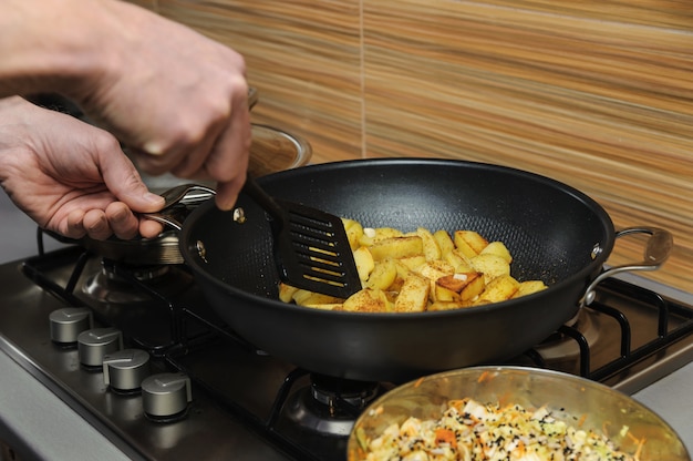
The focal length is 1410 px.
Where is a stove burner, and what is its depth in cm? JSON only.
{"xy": [126, 285], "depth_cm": 119.8}
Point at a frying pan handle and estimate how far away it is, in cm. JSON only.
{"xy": [649, 262], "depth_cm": 96.4}
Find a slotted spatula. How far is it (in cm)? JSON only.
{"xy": [309, 246], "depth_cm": 103.6}
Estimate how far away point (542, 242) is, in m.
1.101
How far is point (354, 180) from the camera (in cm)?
116.3
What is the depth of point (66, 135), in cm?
111.0
